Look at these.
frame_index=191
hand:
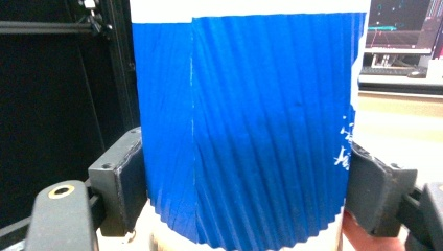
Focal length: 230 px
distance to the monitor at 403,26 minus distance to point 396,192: 128.2 cm
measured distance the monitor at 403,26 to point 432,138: 67.9 cm
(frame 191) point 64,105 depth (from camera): 103.2 cm
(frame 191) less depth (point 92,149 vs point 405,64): point 92,149
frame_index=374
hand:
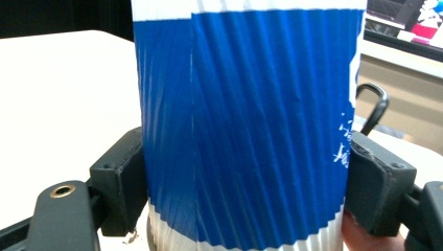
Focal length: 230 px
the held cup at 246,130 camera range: 4.9 cm
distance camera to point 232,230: 5.7 cm
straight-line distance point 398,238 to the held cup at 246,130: 6.2 cm
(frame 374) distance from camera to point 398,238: 6.9 cm
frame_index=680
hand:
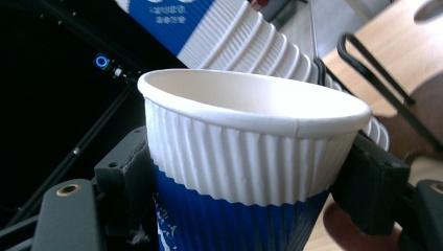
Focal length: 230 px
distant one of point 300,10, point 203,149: point 300,10
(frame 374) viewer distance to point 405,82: 127.9 cm
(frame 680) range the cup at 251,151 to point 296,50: 17.0 cm
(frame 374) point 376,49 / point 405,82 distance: 25.5 cm
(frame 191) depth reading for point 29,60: 88.8 cm
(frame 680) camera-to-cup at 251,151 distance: 5.3 cm
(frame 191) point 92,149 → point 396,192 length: 134.6 cm
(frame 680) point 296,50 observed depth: 19.6 cm
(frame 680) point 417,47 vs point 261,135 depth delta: 23.9 cm
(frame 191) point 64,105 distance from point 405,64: 193.1 cm
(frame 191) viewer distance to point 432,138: 118.3 cm
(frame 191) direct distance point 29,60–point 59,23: 19.4 cm
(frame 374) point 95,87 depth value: 33.4 cm
